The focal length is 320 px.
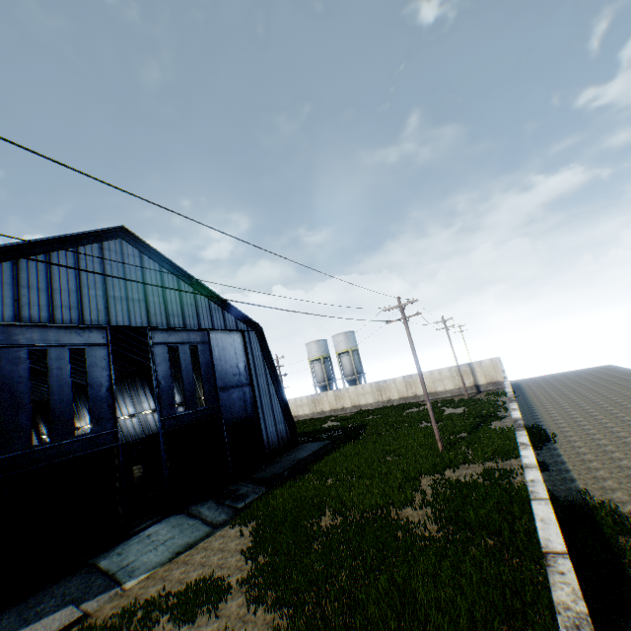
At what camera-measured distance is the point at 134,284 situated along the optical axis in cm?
1938

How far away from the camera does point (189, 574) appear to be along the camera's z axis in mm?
11883

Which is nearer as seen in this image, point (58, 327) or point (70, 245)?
point (58, 327)

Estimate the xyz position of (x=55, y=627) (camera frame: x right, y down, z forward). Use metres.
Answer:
(-8.30, 9.97, 10.08)

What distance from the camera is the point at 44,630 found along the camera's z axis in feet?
32.7

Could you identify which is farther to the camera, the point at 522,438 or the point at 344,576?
the point at 344,576

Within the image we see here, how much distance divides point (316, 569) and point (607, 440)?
1557 centimetres

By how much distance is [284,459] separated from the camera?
23.8m

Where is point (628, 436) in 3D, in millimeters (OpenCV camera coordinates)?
(15294, 5901, 15414)

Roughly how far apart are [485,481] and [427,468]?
4069mm

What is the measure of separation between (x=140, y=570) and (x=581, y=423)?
79.1 feet

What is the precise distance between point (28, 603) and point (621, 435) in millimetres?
26073

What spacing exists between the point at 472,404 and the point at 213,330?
26.0m

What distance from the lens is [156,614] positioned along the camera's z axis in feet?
32.6

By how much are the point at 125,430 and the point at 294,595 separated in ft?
127

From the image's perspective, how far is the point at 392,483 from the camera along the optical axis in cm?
1502

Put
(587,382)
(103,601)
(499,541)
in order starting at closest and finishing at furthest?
(499,541), (103,601), (587,382)

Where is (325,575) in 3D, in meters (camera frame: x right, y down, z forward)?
(0.31, 7.88, 9.57)

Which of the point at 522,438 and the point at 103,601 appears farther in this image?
the point at 103,601

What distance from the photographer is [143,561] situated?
522 inches

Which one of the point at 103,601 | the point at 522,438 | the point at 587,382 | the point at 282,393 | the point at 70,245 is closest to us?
the point at 522,438

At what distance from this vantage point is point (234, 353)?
25.0m

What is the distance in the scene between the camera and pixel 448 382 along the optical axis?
40594 mm
